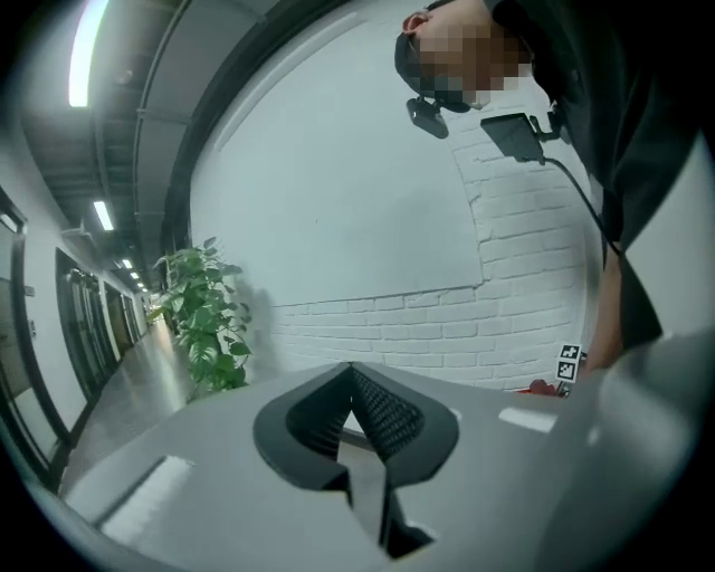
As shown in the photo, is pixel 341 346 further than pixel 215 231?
No

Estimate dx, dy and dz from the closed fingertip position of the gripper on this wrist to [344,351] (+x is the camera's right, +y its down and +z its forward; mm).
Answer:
(-63, 262, 665)

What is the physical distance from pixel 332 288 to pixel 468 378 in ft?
2.173

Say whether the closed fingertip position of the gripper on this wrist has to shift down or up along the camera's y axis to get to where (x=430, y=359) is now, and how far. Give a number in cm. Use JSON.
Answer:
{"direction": "down", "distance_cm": 22.9}

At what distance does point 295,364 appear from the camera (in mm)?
996

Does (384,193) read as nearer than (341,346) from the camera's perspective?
Yes

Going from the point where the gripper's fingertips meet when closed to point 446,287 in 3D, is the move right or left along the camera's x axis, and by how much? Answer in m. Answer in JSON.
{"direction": "right", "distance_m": 0.287}

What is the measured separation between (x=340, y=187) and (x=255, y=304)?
0.948m

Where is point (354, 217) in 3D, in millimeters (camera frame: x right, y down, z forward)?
(-6, -261, 617)

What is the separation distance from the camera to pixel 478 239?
441mm

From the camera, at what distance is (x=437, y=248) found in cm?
50.4

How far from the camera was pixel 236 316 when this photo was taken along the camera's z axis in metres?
1.009

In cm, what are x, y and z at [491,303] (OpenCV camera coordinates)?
(43.2, 5.7, 45.7)

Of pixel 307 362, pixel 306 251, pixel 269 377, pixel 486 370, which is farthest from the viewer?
pixel 269 377

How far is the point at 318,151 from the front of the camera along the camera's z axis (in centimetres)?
62.8

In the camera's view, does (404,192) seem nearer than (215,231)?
Yes

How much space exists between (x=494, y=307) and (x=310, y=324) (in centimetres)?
80.1

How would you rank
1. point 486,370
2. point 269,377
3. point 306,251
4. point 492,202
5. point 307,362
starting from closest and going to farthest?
point 492,202 → point 486,370 → point 306,251 → point 307,362 → point 269,377

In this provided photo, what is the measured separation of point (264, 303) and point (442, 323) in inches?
40.10

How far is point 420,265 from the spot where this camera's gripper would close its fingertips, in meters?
0.493

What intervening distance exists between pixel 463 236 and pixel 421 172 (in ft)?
0.809

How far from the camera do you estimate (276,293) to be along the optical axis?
0.932m

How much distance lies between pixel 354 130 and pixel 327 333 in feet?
2.978

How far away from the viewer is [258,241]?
933 millimetres

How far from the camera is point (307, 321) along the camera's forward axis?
850mm

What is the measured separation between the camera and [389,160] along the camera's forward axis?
0.509m

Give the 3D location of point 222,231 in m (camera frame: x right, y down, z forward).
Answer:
(-1.123, -0.454, 1.173)
